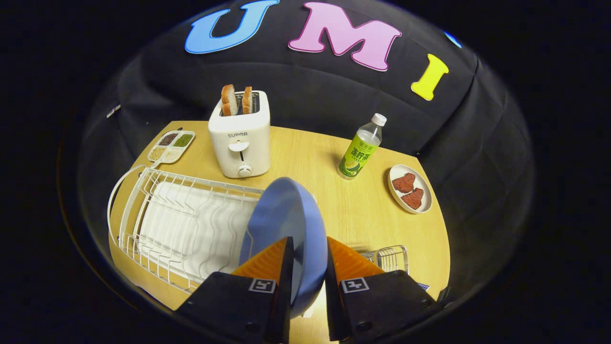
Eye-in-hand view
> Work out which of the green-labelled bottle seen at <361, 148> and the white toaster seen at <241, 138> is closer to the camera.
the white toaster
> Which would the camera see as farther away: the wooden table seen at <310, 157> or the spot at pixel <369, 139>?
the wooden table seen at <310, 157>
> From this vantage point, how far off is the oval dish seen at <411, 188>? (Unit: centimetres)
about 44.1 cm
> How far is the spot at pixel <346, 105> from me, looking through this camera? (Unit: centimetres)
about 51.0 cm
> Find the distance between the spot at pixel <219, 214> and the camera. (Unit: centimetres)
about 27.5 cm
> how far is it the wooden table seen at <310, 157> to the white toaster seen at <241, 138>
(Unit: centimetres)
about 23.1 cm
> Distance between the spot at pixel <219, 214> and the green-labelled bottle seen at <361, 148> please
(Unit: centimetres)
about 34.2 cm
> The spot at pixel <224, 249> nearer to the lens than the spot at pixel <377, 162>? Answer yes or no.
yes
